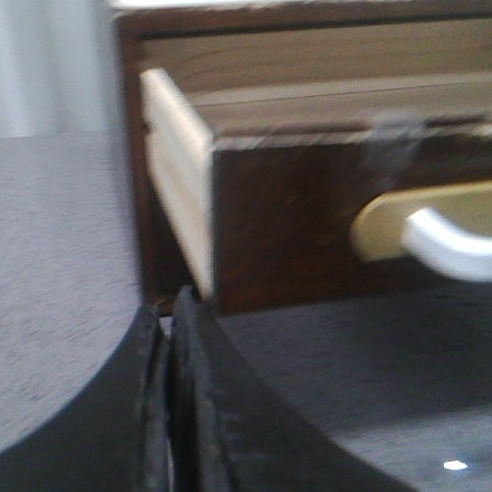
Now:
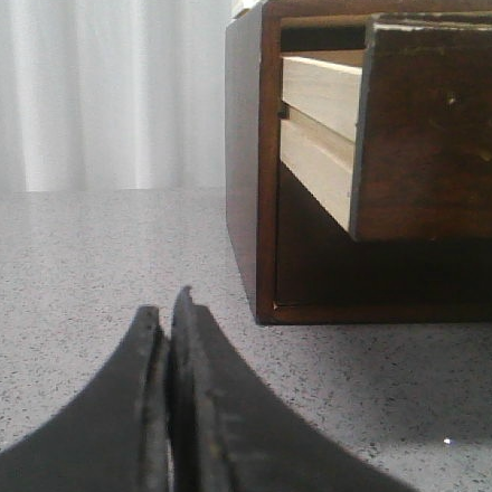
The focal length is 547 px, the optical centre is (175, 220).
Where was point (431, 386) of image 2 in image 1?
[294, 370]
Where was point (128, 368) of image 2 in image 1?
on the gripper
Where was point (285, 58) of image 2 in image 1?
[143, 75]
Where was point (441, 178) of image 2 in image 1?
[285, 262]
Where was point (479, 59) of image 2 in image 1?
[313, 164]
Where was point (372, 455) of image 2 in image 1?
hidden
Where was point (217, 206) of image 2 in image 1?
[102, 156]
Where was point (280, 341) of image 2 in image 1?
hidden
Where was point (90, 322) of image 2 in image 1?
out of view
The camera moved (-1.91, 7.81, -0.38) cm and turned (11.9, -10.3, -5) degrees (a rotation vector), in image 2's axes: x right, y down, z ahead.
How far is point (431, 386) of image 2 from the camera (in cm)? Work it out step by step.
In image 1: (294, 370)
Lens distortion: small
Corrected for the turn = (294, 370) rotated by (-11.9, 10.3, 5) degrees = (397, 532)
Parallax in y = 532 − 386 = 146 px
Pixels from centre = 532 − 220 = 312 px
Depth = (focal length × move down − pixels from centre × move ahead) / parallax = (547 × 7.81 − 312 × (-0.38)) / 146 = (4272.07 − (-118.56)) / 146 = 4390.63 / 146 = 30.1 cm
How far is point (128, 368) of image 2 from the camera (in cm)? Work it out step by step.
In image 1: it moves with the camera, so can't triangulate
Depth ≈ 8.6 cm
